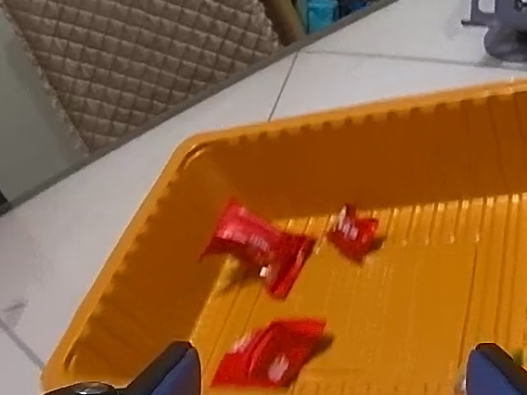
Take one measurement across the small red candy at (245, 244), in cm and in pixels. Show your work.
Real size ≈ 5.8 cm
Opposite edges: (215, 229), (298, 270)
Apparent size = √((298 − 215)² + (270 − 229)²) = 93 px
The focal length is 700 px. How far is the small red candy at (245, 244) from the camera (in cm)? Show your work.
Depth = focal length × real size ÷ apparent size = 700 × 5.8 ÷ 93 = 43.7 cm
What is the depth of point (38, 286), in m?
0.54
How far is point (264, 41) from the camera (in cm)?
124.6
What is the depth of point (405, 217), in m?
0.44
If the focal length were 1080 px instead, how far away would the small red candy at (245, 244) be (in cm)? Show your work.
Depth = focal length × real size ÷ apparent size = 1080 × 5.8 ÷ 93 = 67.4 cm
